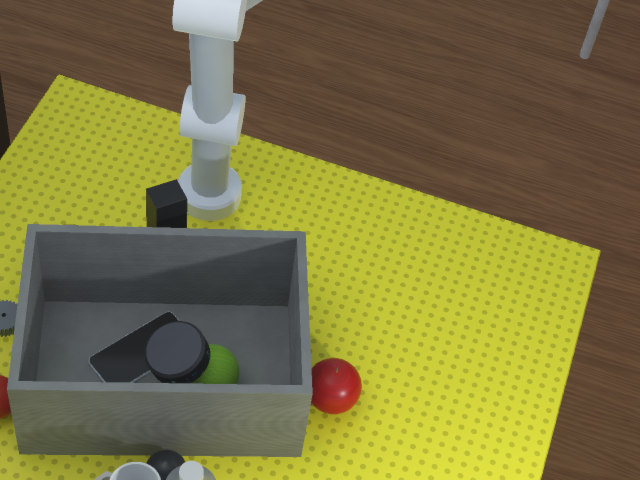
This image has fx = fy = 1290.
the can @ (177, 353) distance to camera = 1.72 m
the spot at pixel (146, 435) z-depth = 1.70 m
the spot at pixel (110, 345) camera distance = 1.83 m
lens-to-spot at pixel (88, 6) distance = 3.51 m
the spot at pixel (238, 263) ↔ the can @ (177, 353) distance = 0.17 m
the spot at pixel (238, 263) camera distance = 1.82 m
the spot at pixel (247, 326) z distance from camera = 1.88 m
viewer distance to the spot at pixel (345, 328) = 1.90 m
